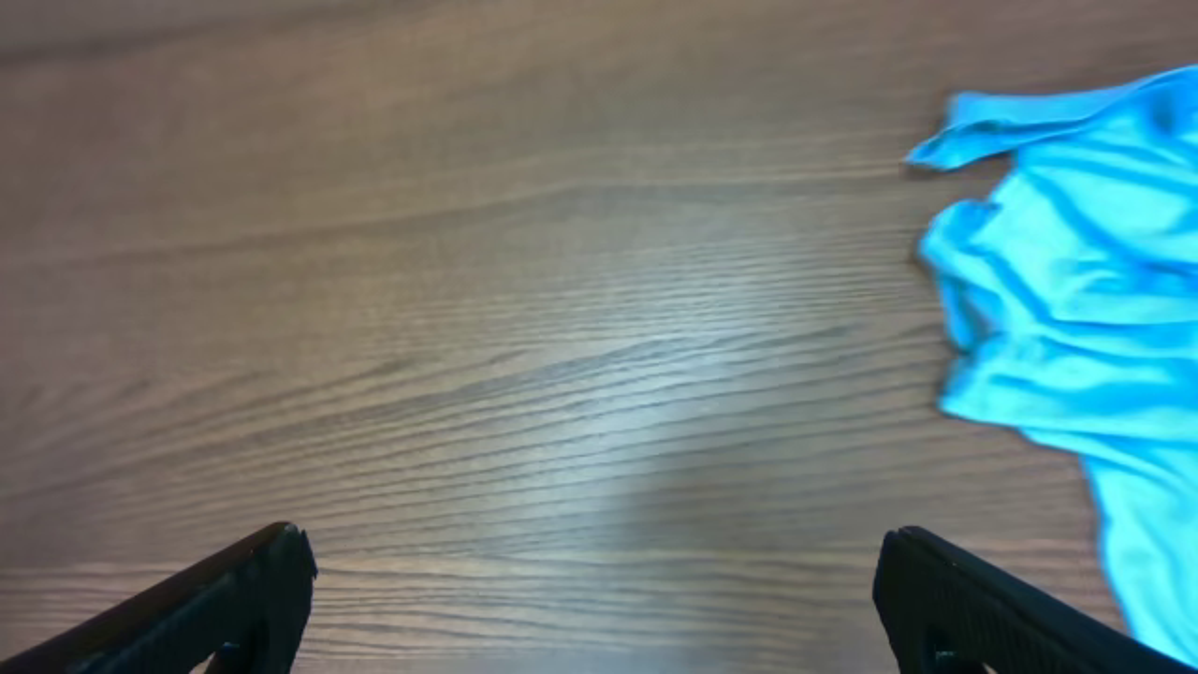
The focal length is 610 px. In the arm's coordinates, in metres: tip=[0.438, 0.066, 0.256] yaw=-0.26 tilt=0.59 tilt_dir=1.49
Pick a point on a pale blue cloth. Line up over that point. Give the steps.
Pale blue cloth: pixel (1062, 259)
Spot straight below the gripper: (647, 460)
Error right in the picture ≈ 0.224 m
Error up in the picture ≈ 0.110 m
Picture right, in the arm's axes = (cos(yaw), sin(yaw)) = (cos(-0.26), sin(-0.26)) = (0.966, -0.257)
Picture up, in the arm's axes = (-sin(yaw), cos(yaw)) = (0.257, 0.966)
Move = error right · picture right + error up · picture up = 0.224 · (0.966, -0.257) + 0.110 · (0.257, 0.966) = (0.245, 0.049) m
New position = tip + move = (0.438, 0.066) + (0.245, 0.049) = (0.683, 0.115) m
Distance to move = √(0.245² + 0.049²) = 0.250 m
Lined up before the move (within 0.02 m)? 0.250 ≥ 0.02, so no
